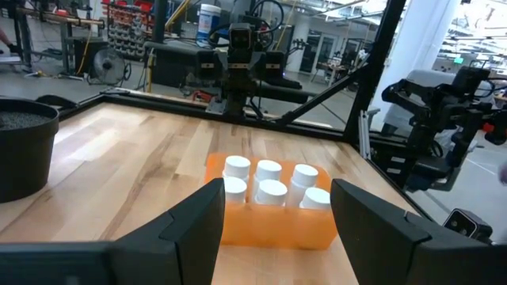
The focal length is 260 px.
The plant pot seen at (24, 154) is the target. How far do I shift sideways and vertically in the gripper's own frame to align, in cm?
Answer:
left 28.5 centimeters and down 5.7 centimeters
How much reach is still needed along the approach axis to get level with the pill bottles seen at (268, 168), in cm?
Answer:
24.9 centimeters
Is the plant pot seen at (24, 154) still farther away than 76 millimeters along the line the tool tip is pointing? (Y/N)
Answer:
Y
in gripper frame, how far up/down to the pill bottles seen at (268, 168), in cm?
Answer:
down 10.6 centimeters
